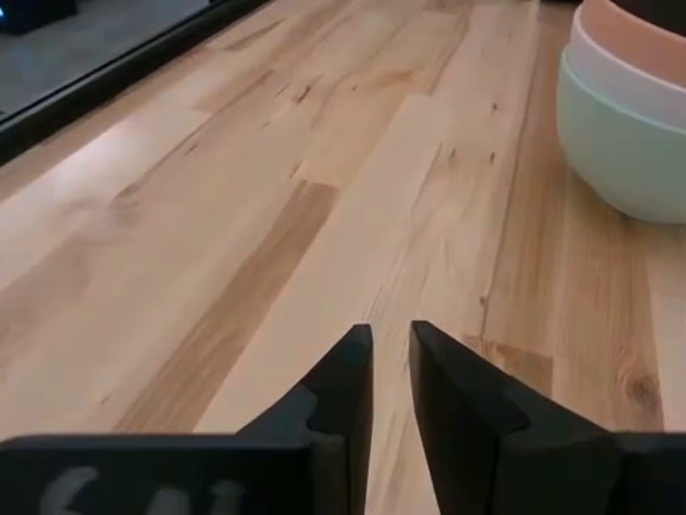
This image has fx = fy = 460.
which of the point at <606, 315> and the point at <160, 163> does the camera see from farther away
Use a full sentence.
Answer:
Comparing how far the point at <606, 315> and the point at <160, 163> are from the camera, the farther is the point at <160, 163>.
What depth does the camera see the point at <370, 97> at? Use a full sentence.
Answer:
The point at <370, 97> appears at a camera distance of 0.385 m.
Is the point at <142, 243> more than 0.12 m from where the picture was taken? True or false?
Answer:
true
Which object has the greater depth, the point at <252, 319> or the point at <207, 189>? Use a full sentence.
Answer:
Between the point at <252, 319> and the point at <207, 189>, the greater distance from the camera belongs to the point at <207, 189>.
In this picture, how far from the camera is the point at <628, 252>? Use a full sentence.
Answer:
The point at <628, 252> appears at a camera distance of 0.254 m.
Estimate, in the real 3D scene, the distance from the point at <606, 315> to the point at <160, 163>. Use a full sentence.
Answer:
The point at <160, 163> lies at a distance from the point at <606, 315> of about 0.285 m.
